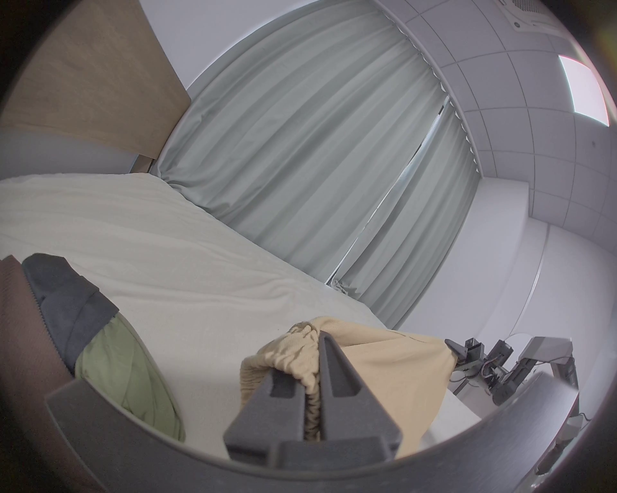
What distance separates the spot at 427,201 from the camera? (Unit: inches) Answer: It's 54.4 in away.
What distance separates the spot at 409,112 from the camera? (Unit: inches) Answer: It's 42.4 in away.
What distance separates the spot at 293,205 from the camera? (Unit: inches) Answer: It's 41.3 in away.
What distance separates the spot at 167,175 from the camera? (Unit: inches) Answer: It's 28.0 in away.
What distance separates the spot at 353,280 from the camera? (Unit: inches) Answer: It's 54.3 in away.
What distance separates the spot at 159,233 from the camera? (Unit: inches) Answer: It's 14.3 in away.
